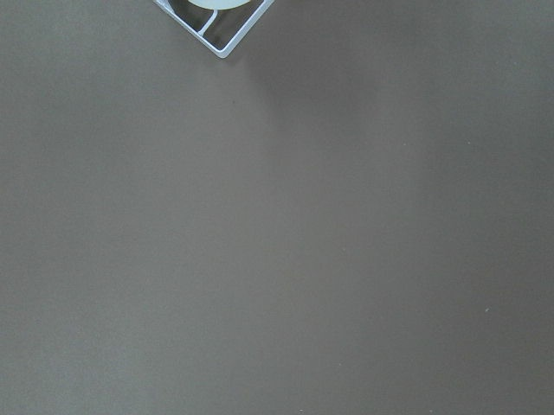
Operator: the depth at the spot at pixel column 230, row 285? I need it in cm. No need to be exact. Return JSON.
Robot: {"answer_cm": 36}
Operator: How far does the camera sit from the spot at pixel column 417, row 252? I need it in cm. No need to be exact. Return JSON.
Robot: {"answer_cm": 35}
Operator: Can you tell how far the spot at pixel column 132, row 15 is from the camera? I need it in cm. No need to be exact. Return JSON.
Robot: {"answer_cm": 36}
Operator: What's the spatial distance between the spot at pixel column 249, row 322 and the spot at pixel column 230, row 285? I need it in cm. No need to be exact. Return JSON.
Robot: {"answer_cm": 4}
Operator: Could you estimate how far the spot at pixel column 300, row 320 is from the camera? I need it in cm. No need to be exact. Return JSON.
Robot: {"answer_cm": 36}
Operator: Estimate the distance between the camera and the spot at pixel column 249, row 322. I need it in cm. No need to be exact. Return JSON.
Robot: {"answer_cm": 36}
